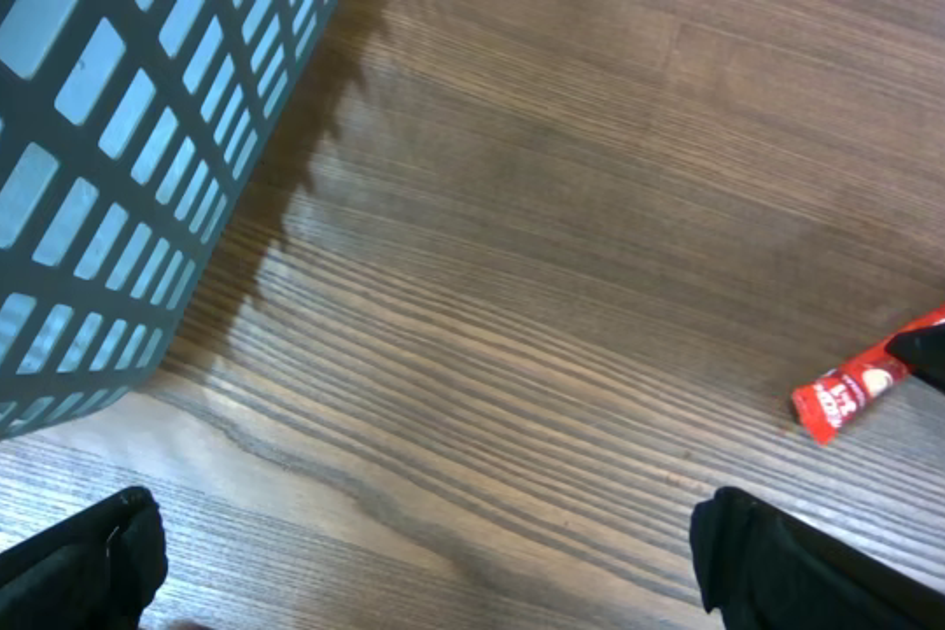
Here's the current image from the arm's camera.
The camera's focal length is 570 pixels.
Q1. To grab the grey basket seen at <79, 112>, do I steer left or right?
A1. Left

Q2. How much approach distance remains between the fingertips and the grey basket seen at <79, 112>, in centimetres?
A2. ~8.8 cm

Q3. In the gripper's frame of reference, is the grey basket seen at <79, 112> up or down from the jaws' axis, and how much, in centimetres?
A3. Up: 5.5 cm

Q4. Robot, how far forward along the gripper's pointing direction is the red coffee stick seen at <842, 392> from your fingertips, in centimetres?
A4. ~20.1 cm

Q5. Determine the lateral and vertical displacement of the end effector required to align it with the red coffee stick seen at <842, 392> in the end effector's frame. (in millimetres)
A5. Right: 233 mm, down: 110 mm

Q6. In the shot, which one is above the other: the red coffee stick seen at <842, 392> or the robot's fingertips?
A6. The red coffee stick seen at <842, 392>

